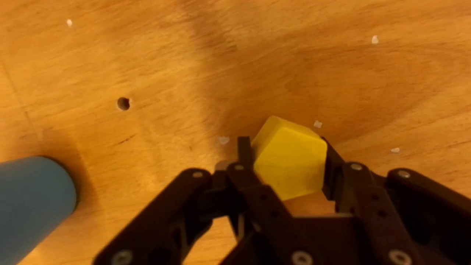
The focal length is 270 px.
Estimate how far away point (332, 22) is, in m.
0.15
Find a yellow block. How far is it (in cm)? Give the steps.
Position in the image: (292, 162)
Edges: (254, 155), (324, 163)
Apparent size = √((324 - 254)² + (163 - 155)²) = 70 px
Real size ≈ 3.7 cm
Depth = focal length · real size / apparent size = 270 · 3.7 / 70 = 14.3 cm
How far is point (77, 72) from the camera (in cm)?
18.6
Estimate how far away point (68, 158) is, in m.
0.20
